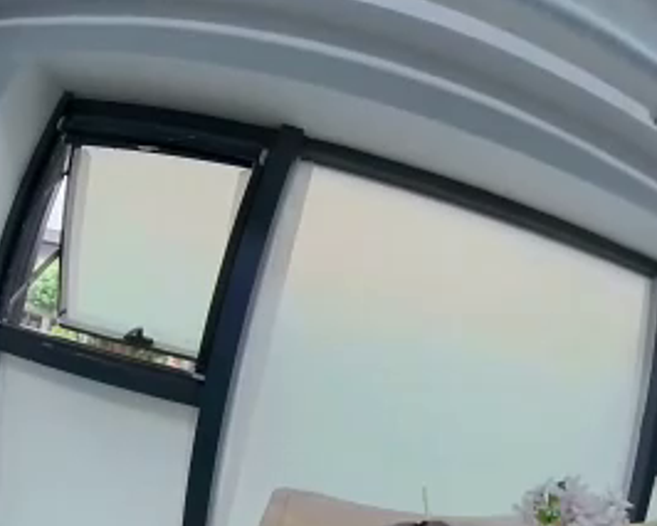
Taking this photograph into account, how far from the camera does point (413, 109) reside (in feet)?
3.453

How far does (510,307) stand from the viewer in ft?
4.115

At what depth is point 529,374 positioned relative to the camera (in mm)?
1189

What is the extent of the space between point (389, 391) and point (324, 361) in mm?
236

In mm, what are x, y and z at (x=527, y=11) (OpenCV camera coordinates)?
(449, -661, 801)

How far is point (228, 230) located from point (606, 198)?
1.293m

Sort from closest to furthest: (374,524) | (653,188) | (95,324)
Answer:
(374,524)
(653,188)
(95,324)

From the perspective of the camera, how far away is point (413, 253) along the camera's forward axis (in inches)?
51.25

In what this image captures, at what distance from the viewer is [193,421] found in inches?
44.57

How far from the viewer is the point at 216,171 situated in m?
1.400

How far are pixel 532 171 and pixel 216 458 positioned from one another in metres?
1.328

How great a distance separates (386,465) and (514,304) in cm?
75.0

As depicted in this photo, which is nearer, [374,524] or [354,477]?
[374,524]

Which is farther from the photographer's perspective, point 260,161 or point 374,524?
point 260,161

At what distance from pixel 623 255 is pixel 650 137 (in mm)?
520

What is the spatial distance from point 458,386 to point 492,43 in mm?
1097

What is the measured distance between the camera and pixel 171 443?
111.5 centimetres

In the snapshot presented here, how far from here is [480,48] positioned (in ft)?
3.316

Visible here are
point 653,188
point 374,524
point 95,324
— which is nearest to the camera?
point 374,524

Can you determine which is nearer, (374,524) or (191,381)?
(374,524)

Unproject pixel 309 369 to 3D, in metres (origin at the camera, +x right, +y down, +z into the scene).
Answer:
(-0.068, 0.341, 1.198)

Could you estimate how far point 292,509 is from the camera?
2.209 feet

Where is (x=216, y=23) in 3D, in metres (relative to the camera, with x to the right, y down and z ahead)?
(-0.368, -0.744, 1.134)
